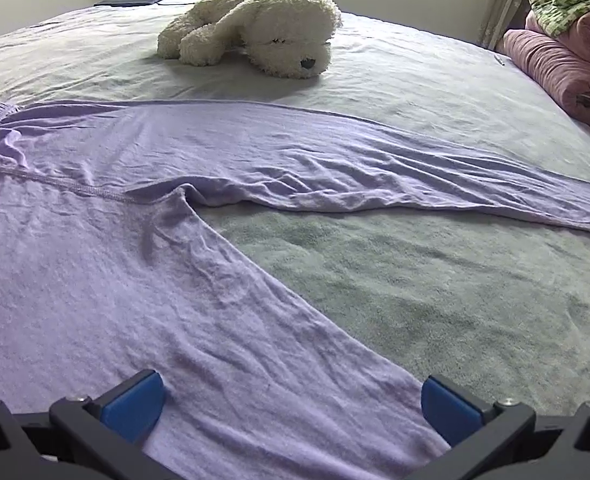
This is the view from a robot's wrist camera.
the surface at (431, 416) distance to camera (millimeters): 126
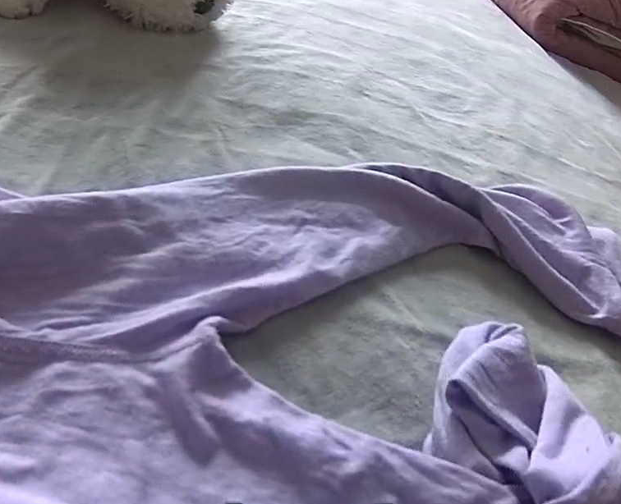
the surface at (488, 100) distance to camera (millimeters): 538
